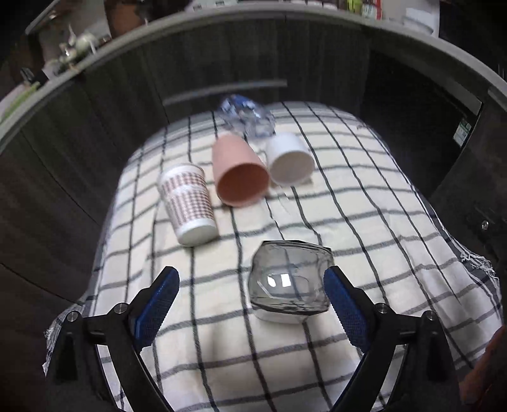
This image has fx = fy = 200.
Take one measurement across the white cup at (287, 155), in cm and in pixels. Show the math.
True size: about 8.1 cm
Edge pixels: (280, 132), (297, 184)
Size in pixels = sqrt((297 - 280)^2 + (184 - 132)^2) = 55 px
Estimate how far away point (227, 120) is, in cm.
36.4
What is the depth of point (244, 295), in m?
0.205
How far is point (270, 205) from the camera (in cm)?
27.3
